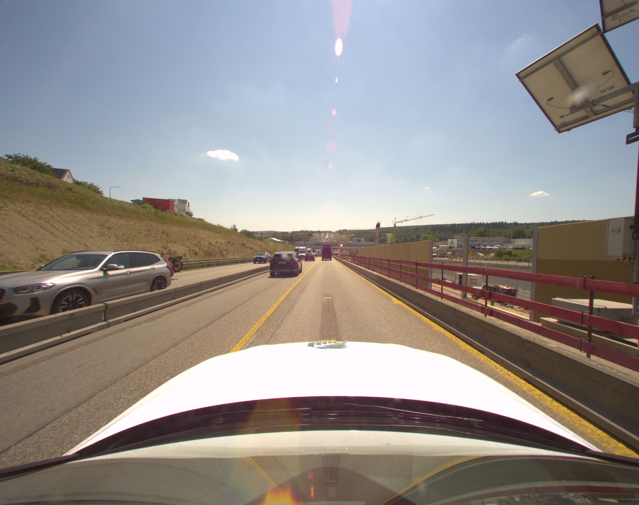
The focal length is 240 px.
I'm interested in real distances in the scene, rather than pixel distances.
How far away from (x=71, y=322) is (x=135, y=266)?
3.20m

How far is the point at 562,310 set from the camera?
11.7ft

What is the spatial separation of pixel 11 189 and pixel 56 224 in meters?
4.89

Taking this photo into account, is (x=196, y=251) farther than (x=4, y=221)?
Yes

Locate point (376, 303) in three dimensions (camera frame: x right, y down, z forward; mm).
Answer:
(1540, 1538, 7077)

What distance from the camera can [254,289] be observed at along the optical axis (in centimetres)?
1013

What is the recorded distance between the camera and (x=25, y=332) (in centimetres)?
370

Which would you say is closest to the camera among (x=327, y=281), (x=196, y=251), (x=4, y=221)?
(x=327, y=281)

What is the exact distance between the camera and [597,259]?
7338mm

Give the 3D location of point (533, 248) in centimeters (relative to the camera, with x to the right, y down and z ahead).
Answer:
(850, -11, 970)

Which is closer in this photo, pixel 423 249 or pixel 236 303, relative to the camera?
pixel 236 303

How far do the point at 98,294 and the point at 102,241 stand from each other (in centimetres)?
2014

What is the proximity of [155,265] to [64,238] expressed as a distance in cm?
1693

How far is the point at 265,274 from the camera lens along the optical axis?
1711 centimetres

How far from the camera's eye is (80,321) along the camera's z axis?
14.9ft

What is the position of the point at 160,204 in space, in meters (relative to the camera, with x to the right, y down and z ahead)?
(-40.04, -11.24, 58.44)

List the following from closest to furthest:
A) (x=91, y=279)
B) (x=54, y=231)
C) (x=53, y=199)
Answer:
(x=91, y=279) → (x=54, y=231) → (x=53, y=199)

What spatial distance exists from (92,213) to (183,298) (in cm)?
2655

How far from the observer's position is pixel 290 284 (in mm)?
11450

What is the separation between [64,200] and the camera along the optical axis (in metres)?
23.6

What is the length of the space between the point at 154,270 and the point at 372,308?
24.3ft

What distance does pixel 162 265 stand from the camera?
8.76 meters

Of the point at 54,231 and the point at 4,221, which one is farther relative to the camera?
the point at 54,231
